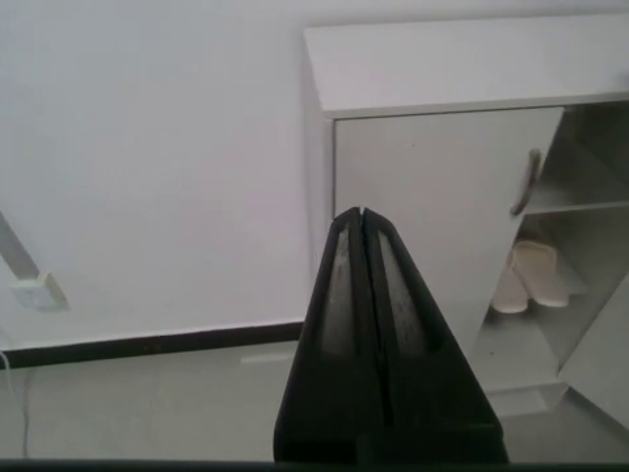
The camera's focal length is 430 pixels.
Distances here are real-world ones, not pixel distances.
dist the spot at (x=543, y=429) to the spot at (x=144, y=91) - 42.0 in.
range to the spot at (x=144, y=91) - 26.3 in.
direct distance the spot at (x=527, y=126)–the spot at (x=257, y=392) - 32.9 in.
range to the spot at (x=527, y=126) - 17.6 in.
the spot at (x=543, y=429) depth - 37.8 in.
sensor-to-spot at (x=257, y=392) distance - 40.3 in.
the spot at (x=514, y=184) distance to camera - 19.6 in.
